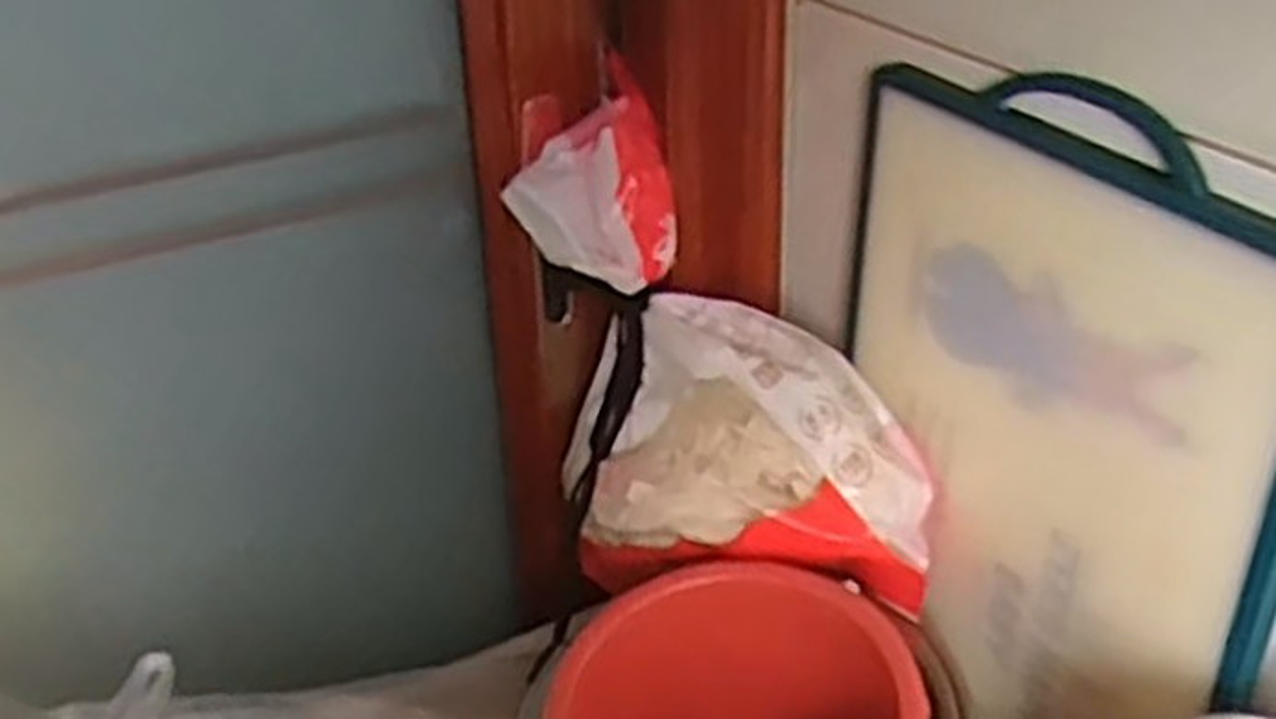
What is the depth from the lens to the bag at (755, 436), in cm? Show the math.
Edges: (592, 487), (932, 487)
Physical size parallel to the image plane: about 19.6 cm
Apparent size = 932 - 592 = 340 px
Focal length: about 1360 px
Distance = focal length * physical size / apparent size = 1360 * 19.6 / 340 = 78.4 cm
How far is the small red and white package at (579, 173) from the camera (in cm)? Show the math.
Edges: (651, 110), (541, 255)
Physical size parallel to the image plane: about 10.7 cm
Apparent size = sqrt((651 - 541)^2 + (255 - 110)^2) = 182 px
Distance = focal length * physical size / apparent size = 1360 * 10.7 / 182 = 80.0 cm
